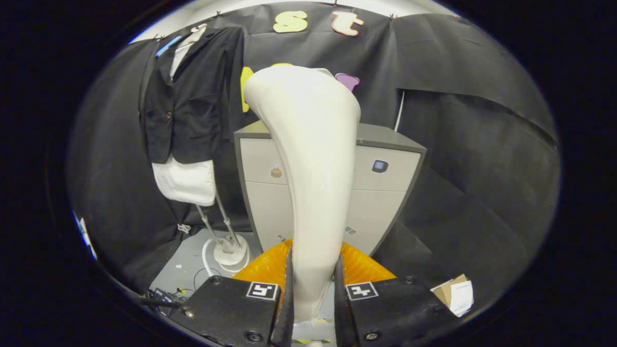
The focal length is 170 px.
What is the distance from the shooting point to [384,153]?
42.6 centimetres

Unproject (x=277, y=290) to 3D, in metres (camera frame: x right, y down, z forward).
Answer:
(-0.017, 0.067, 0.061)

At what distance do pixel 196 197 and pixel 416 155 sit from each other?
2.611 feet

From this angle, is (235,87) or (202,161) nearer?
(235,87)

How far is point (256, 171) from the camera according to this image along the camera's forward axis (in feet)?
1.526

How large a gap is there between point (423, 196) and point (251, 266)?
2.929 feet

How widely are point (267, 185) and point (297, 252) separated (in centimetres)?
40.2

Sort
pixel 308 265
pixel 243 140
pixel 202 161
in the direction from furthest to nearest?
pixel 202 161, pixel 243 140, pixel 308 265

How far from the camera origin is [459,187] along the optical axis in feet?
1.617

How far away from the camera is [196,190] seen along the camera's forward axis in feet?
1.721

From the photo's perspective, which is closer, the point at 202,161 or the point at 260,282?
the point at 260,282

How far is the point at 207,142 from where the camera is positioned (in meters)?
0.459

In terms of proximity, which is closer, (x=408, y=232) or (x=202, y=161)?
(x=202, y=161)

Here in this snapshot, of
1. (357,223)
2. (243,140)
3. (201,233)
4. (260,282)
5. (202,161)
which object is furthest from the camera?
(201,233)

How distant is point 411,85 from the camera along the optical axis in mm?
624

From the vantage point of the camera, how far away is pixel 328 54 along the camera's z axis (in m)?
0.681

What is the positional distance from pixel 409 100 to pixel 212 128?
3.126ft

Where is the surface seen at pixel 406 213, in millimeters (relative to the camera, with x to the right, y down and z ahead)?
(579, 271, 840)

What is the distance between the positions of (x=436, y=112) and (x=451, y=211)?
53.9 centimetres

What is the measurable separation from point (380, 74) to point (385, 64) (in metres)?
0.087

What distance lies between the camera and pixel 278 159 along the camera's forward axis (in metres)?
0.449

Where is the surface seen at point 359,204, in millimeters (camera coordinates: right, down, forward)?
(167, 117, 518)

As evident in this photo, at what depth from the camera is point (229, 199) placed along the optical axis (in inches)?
37.52
